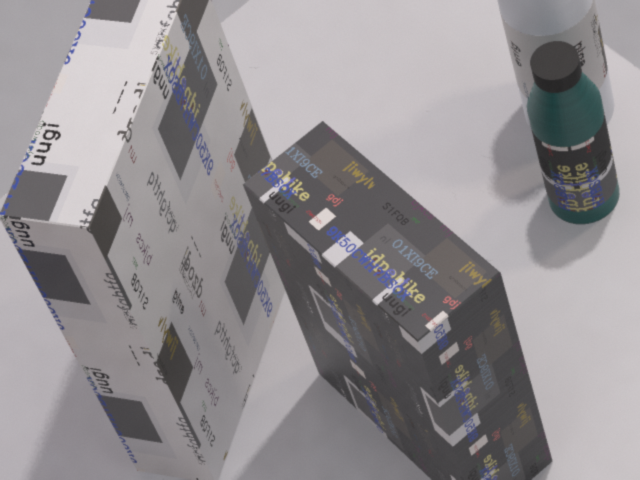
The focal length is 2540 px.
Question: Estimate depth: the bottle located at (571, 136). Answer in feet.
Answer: Looks like 5.1 ft.

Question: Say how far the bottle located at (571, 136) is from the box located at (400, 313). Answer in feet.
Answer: My estimate is 0.8 ft.

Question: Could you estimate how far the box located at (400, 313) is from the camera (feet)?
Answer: The box located at (400, 313) sits about 4.5 ft away.

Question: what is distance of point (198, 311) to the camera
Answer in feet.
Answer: Estimated at 5.0 ft.

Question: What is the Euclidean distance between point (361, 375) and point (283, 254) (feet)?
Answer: Approximately 0.3 ft.

